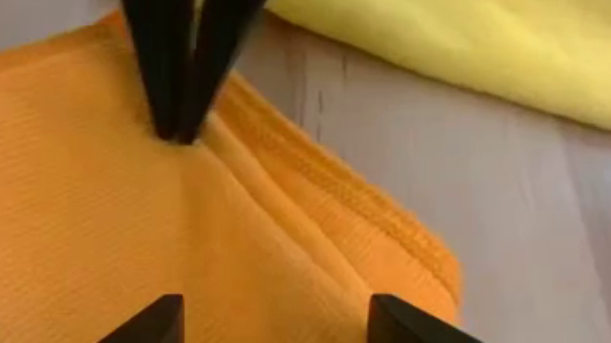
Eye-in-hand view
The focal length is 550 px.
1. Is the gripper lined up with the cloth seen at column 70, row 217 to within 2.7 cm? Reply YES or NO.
NO.
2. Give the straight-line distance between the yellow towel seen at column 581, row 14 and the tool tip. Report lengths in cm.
20.6
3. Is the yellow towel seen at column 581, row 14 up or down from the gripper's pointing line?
up
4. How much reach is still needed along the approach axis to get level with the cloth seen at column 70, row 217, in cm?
4.4
